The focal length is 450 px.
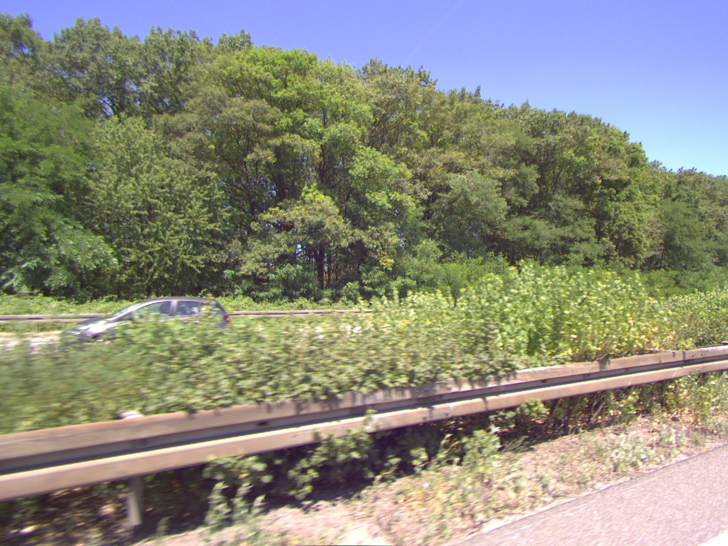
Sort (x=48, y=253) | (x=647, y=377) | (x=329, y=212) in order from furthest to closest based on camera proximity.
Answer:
(x=329, y=212), (x=48, y=253), (x=647, y=377)

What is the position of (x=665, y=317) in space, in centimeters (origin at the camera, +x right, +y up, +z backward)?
(338, -48, -514)

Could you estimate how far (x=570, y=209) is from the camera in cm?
4934

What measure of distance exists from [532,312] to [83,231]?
26221mm

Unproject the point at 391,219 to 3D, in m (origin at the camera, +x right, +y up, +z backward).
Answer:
(2.27, 4.28, -37.44)

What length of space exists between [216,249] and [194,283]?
303cm

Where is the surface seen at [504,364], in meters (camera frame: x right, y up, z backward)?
(1.17, -0.74, -3.76)

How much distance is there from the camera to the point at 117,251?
1005 inches

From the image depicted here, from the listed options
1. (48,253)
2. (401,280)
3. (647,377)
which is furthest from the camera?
(401,280)

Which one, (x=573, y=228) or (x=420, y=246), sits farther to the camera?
(x=573, y=228)

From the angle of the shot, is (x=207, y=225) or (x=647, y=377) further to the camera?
(x=207, y=225)

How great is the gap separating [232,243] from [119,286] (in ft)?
24.5

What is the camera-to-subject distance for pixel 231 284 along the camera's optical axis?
1196 inches

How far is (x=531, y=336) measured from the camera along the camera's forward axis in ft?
15.2

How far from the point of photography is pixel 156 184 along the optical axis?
2591 cm

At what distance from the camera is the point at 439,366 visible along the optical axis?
11.2ft

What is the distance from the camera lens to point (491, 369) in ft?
11.9

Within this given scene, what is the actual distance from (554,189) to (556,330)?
176 ft

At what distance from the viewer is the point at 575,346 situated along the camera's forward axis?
4.45 meters

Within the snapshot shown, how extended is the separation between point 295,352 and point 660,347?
4.49 metres

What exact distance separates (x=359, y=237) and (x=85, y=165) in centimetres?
1700

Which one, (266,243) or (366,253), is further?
(366,253)

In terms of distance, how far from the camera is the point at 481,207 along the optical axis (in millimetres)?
35947
